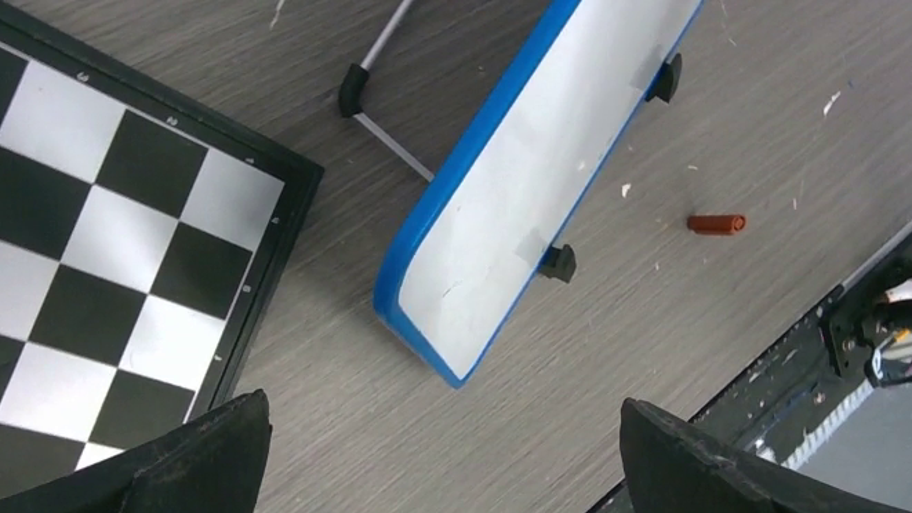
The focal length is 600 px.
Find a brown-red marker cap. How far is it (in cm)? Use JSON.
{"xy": [716, 224], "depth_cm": 41.5}
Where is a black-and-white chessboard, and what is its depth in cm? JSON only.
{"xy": [33, 262], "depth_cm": 24.3}
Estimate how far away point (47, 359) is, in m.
0.25
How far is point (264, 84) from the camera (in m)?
0.29
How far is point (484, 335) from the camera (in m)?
0.32
